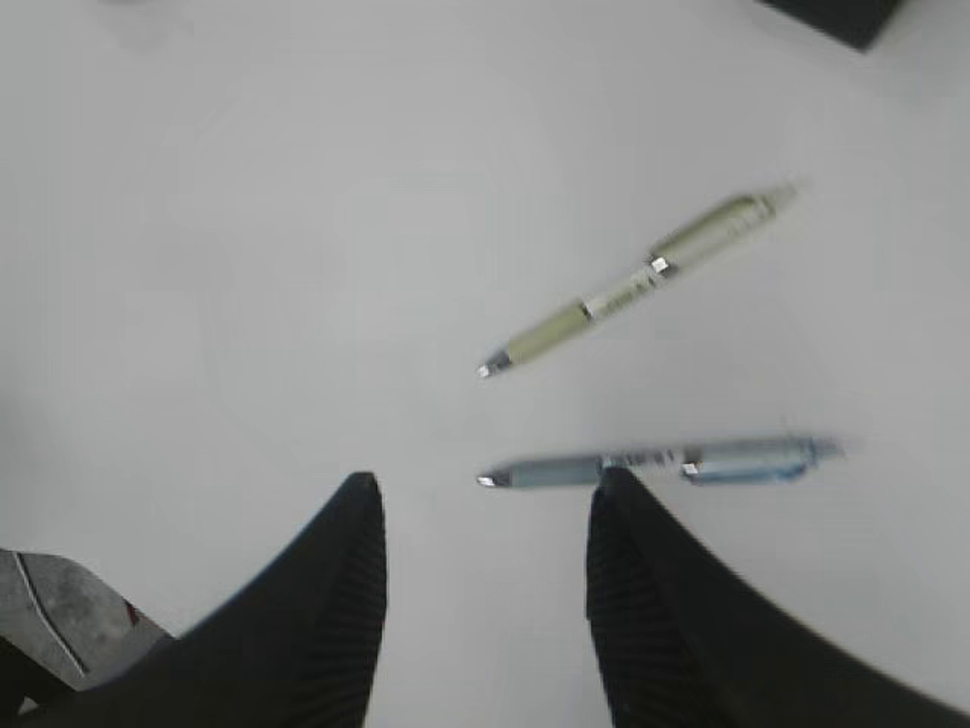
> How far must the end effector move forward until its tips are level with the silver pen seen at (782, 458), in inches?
5.9 in along the approach axis.
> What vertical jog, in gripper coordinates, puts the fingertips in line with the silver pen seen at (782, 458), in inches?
You'd move 3.8 in down.
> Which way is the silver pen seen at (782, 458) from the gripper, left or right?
Pretty sure it's right.
